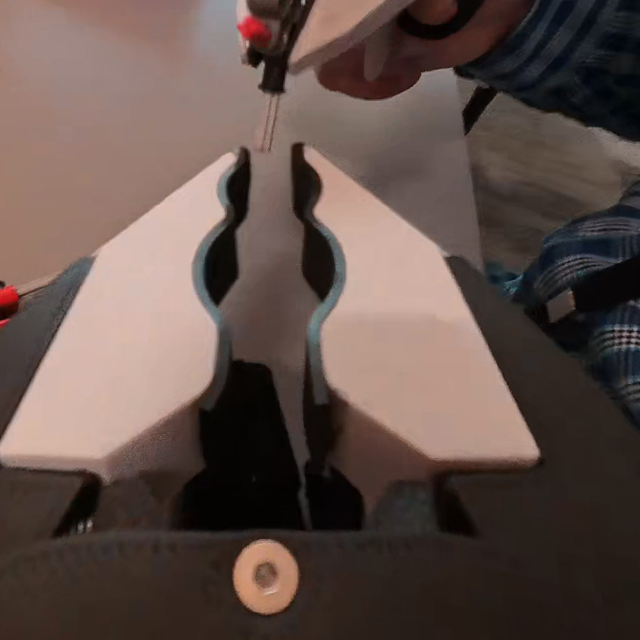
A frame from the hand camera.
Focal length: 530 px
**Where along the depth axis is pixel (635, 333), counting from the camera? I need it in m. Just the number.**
0.213

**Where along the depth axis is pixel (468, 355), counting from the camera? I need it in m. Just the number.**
0.081

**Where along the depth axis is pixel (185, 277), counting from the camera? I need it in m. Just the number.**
0.088

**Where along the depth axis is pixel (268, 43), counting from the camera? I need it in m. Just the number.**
0.111

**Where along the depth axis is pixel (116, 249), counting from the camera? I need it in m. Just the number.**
0.092

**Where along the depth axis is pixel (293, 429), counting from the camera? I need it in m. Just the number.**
0.218

